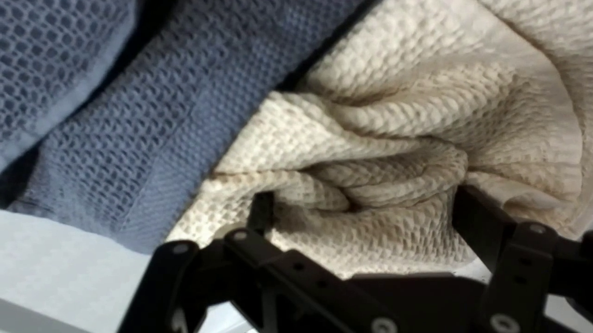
1. 6.2cm: is pixel x=275, y=136 farther than that from the camera? Reply YES or NO.
YES.
2. Give a pixel on a beige waffle-weave towel, and its distance along the optical axis in centimeters.
x=417, y=102, 12.5cm
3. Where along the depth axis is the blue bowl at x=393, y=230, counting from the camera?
Blue bowl not found.
